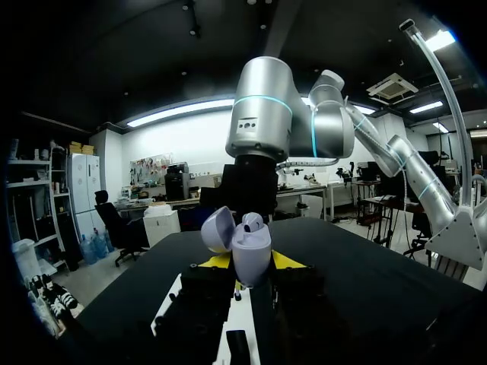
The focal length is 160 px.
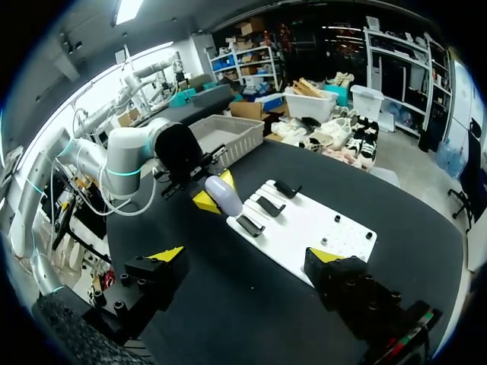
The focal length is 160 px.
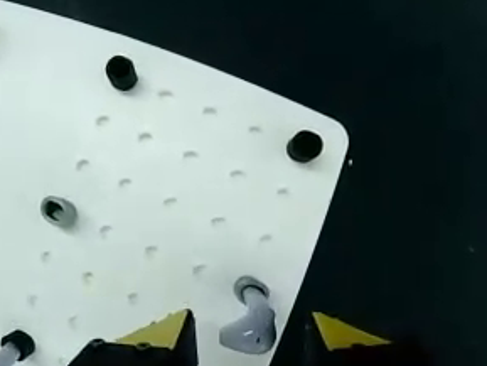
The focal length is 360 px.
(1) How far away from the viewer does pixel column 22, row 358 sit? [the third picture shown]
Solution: It's roughly 11 centimetres from the lens.
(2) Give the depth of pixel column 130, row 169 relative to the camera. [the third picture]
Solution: Its depth is about 14 centimetres.
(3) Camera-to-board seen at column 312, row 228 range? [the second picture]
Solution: Depth: 30 centimetres.
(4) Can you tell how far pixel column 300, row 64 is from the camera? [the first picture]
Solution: It's 240 centimetres away.
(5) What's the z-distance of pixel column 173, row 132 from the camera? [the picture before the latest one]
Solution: Its depth is about 22 centimetres.
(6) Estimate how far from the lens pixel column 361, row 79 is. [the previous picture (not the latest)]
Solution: It's about 196 centimetres away.
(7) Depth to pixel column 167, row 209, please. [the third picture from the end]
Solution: That's 204 centimetres.
